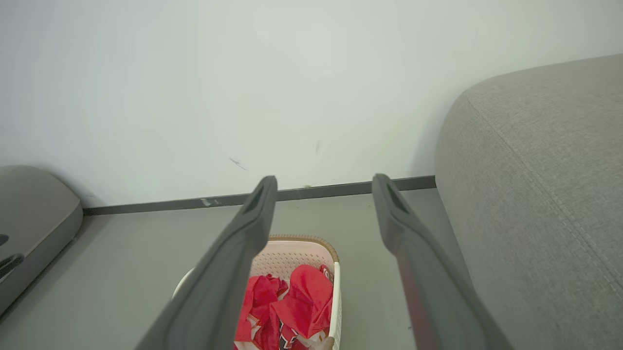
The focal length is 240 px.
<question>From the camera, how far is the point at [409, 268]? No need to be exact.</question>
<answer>~7 centimetres</answer>
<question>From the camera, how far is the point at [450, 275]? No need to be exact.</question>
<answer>~6 centimetres</answer>
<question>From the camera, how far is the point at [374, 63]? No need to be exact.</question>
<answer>~48 centimetres</answer>
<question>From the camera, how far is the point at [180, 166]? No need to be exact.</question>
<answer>~75 centimetres</answer>
